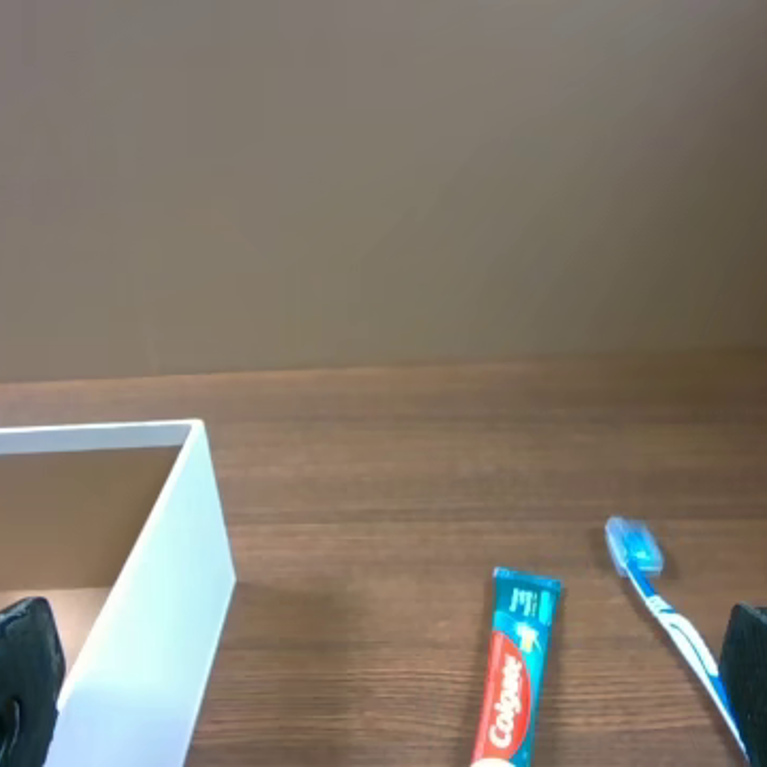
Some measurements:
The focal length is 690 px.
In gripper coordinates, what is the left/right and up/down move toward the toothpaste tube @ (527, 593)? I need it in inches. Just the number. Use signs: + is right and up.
2.3, -6.7
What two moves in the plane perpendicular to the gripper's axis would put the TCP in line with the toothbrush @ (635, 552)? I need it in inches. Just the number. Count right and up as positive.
4.8, -6.6
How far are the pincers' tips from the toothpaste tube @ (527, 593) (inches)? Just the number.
10.6
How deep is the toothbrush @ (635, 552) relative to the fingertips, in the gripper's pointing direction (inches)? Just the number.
9.0
